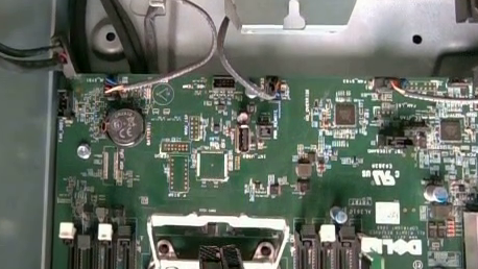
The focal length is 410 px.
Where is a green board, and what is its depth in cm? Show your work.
Position in the image: (317, 135)
Edges: (56, 190), (464, 209)
Apparent size = √((464 − 56)² + (209 − 190)²) = 408 px
True size ≈ 22.7 cm
Distance from the camera = focal length × true size ÷ apparent size = 410 × 22.7 ÷ 408 = 22.8 cm
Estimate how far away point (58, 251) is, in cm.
22.8
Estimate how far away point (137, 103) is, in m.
0.236
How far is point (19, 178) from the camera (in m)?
0.196
